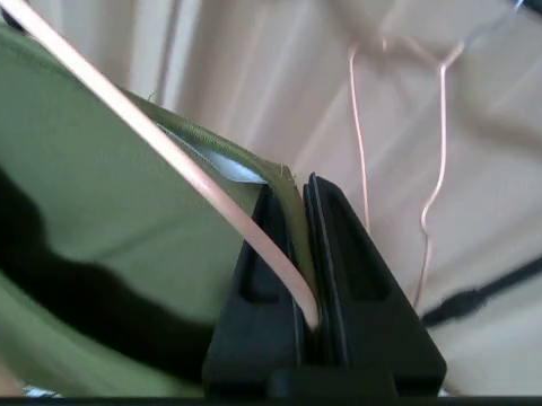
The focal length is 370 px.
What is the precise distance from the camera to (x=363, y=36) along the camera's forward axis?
510 mm

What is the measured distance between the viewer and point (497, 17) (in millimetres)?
463

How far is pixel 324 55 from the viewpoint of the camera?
55.0 centimetres

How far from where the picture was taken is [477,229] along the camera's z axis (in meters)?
0.669

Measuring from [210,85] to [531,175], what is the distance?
0.549 m

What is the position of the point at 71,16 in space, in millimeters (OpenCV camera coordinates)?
(-355, -333, 649)

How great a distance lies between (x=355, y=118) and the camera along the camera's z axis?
0.615 metres

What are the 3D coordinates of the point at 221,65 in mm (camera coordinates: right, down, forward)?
(-82, -232, 619)

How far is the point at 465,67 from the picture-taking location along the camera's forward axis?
1.684 feet

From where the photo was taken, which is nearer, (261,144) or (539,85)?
(539,85)

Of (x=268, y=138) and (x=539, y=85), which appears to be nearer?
(x=539, y=85)

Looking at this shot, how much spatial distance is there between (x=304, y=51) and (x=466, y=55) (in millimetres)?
229

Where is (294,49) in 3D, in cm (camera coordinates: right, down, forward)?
(3.6, -23.6, 56.0)

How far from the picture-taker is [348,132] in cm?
63.4

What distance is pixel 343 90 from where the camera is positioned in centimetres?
58.3

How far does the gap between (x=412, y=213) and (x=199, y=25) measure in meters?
0.504

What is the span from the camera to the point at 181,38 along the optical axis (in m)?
0.603

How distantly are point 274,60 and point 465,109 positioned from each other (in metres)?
0.304

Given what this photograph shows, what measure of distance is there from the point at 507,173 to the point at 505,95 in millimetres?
134

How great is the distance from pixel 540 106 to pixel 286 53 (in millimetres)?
371

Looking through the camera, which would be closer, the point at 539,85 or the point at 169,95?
the point at 539,85
